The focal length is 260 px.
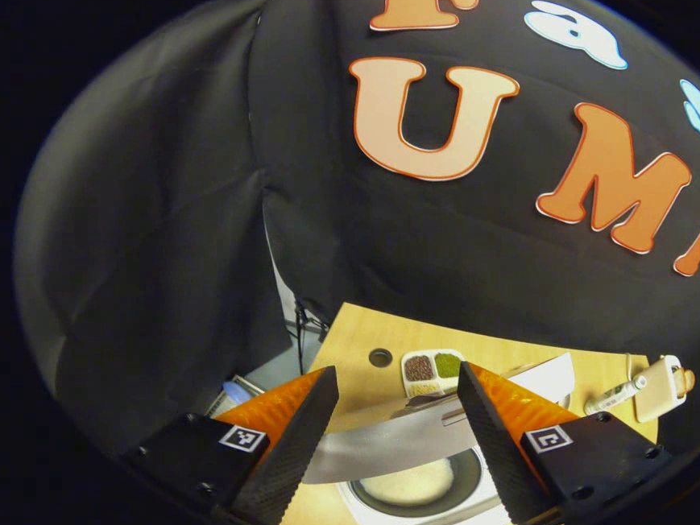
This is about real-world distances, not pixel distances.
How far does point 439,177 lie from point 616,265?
51.2 centimetres

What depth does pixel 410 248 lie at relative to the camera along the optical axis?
597 millimetres

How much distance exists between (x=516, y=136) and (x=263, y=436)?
20.74 inches

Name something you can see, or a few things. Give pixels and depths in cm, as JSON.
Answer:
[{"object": "compartment dish", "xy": [433, 367], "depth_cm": 49.7}]

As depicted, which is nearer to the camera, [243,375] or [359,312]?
[359,312]

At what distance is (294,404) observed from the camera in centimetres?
10.4

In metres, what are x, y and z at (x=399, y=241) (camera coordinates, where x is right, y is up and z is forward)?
(0.115, 0.057, 0.597)

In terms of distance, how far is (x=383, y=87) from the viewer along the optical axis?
0.376m

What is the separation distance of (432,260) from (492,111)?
0.402 m

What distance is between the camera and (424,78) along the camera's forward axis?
0.334 metres

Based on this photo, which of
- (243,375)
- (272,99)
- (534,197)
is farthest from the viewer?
(243,375)

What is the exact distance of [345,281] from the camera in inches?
32.15

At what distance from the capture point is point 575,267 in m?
0.433

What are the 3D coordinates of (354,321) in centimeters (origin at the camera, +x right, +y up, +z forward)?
(0.9, -16.9, 63.3)

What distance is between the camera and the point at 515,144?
0.344 m

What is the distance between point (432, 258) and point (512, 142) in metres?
0.351

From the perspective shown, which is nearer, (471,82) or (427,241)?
(471,82)

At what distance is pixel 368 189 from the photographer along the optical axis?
1.797ft
